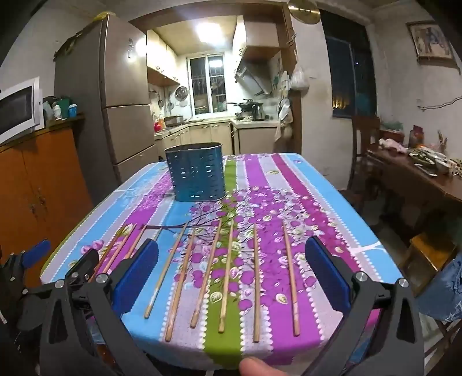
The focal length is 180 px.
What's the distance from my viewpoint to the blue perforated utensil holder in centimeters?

42.1

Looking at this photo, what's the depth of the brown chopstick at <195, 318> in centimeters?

18.6

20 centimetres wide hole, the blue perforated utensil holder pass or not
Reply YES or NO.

YES

